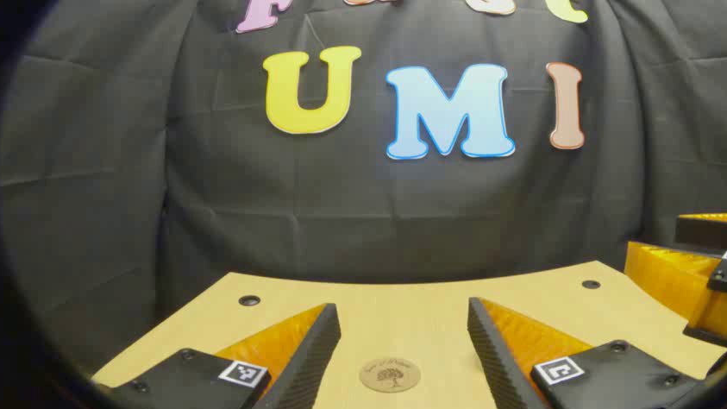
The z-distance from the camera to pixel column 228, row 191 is 82.1 cm.
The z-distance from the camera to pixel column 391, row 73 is 70.2 cm.
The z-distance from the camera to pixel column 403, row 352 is 34.3 cm.
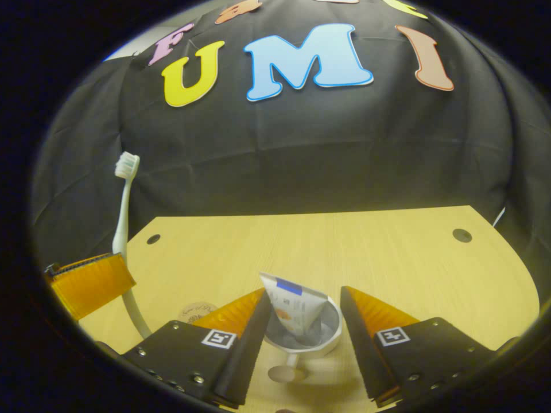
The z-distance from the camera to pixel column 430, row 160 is 36.4 cm.
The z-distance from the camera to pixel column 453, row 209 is 33.0 cm.
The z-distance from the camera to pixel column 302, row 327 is 11.4 cm.
